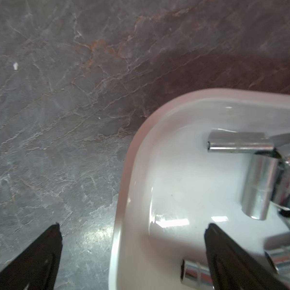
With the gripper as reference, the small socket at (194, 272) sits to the right.
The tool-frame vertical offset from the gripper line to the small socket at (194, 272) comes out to 3.5 inches down.
